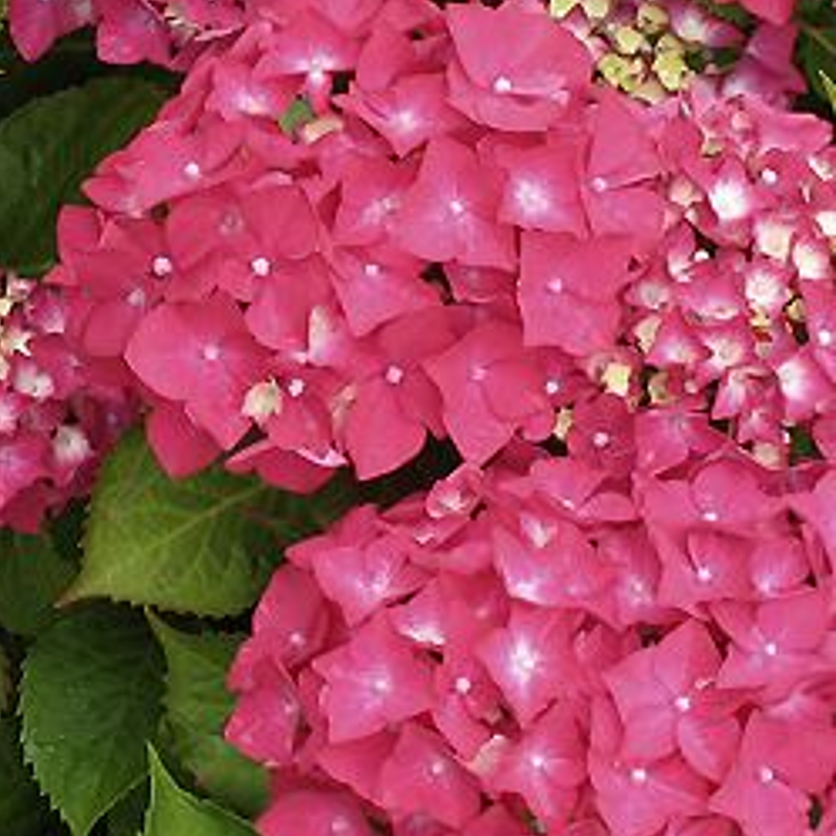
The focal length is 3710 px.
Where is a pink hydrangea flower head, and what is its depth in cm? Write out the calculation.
Location: (367, 233)
Edge pixels: (78, 340), (642, 125)
Size in pixels = sqrt((642 - 78)^2 + (340 - 125)^2) = 604 px
True size ≈ 13.9 cm
Depth = focal length * true size / size in pixels = 3710 * 13.9 / 604 = 85.4 cm
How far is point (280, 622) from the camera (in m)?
0.853
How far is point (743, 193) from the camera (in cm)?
87.1
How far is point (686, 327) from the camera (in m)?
0.860
